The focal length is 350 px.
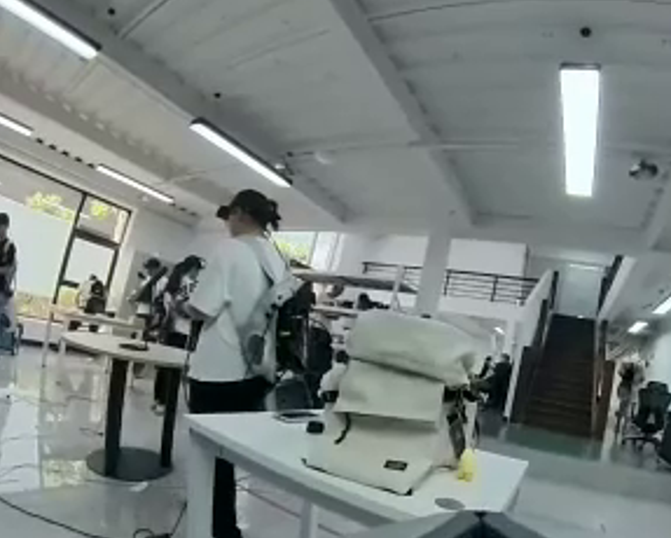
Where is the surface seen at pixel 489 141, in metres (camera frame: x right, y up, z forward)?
(1.180, 1.096, 2.701)

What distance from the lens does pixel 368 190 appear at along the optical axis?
438.4cm

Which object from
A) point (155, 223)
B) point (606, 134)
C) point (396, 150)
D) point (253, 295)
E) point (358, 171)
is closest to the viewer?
point (253, 295)

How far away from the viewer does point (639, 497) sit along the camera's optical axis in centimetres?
214.9

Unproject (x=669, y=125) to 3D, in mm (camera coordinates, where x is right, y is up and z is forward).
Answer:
(2076, 1132, 1643)

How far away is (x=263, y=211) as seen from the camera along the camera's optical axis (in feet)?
5.802

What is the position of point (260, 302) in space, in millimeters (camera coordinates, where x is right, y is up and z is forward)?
(-319, -138, 1579)

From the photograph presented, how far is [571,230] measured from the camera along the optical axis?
3.412 meters

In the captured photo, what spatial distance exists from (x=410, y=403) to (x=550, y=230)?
3701 millimetres

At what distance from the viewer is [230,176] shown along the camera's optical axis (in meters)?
4.993

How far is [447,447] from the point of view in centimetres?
72.8

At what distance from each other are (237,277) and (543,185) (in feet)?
9.564

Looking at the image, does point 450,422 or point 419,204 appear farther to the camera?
point 419,204

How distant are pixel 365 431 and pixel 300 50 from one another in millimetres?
2599

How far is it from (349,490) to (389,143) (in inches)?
122.36

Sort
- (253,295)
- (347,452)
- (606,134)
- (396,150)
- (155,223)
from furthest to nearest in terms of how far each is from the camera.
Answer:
1. (155,223)
2. (396,150)
3. (606,134)
4. (253,295)
5. (347,452)

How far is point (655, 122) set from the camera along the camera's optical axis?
1.701m

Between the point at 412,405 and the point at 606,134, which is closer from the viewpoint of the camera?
the point at 412,405

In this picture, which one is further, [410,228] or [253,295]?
[410,228]

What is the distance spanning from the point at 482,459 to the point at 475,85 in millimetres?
2364

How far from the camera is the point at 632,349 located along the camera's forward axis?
389.0 centimetres

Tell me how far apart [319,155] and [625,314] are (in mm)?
4515

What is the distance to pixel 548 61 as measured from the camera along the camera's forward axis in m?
1.783
